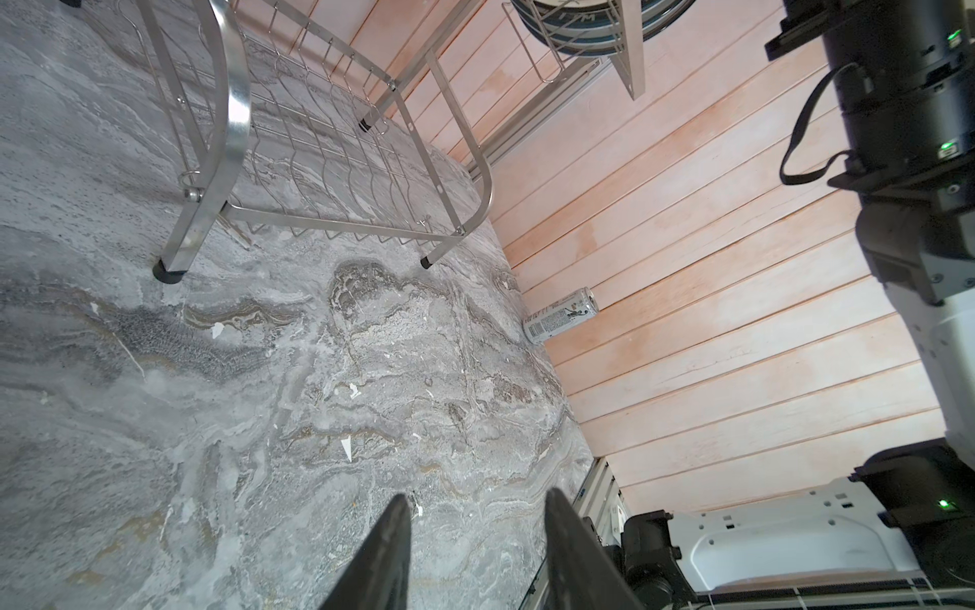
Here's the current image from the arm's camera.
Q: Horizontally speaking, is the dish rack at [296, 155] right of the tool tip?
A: no
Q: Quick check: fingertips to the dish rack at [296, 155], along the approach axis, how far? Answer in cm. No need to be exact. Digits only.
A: 37
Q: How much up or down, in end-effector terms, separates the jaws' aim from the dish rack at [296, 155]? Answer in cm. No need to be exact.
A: up 6
